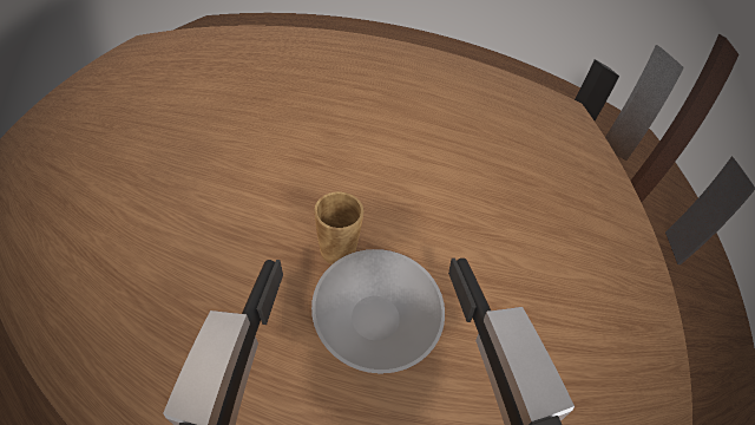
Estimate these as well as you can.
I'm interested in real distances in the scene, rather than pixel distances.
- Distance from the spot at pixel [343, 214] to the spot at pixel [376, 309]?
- Roughly 81 mm
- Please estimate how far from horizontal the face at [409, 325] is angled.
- Roughly 39°
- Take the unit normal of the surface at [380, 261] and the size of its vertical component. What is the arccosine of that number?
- Roughly 49°
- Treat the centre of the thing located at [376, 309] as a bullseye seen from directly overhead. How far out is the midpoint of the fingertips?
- Roughly 15 mm
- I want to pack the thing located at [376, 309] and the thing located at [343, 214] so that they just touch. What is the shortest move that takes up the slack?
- Roughly 6 mm
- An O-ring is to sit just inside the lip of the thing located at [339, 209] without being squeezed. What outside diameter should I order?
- Roughly 32 mm
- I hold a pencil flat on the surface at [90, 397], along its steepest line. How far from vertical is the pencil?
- Roughly 90°
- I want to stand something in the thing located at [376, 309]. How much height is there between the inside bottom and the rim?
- Roughly 25 mm
